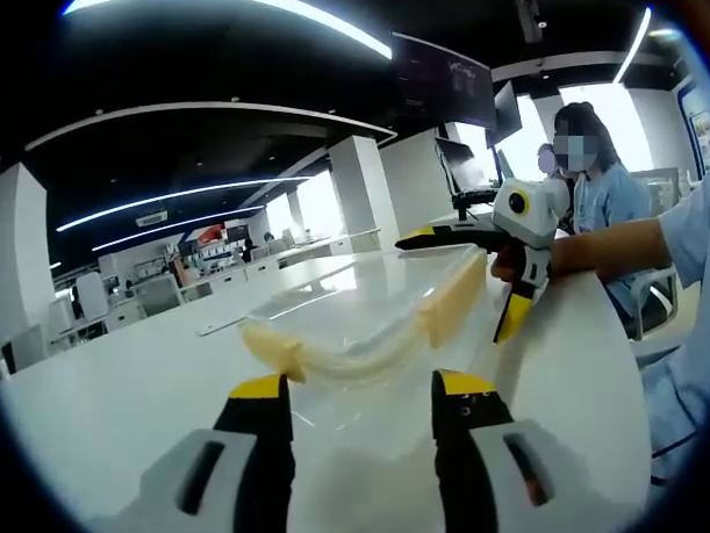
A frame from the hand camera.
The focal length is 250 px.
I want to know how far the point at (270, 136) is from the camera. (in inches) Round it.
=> About 138 inches
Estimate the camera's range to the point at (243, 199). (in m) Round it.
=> About 5.79 metres
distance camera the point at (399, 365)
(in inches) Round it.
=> About 4 inches
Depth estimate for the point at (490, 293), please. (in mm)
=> About 285 millimetres
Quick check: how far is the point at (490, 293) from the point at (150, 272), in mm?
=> About 7242 millimetres
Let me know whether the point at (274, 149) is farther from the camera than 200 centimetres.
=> Yes
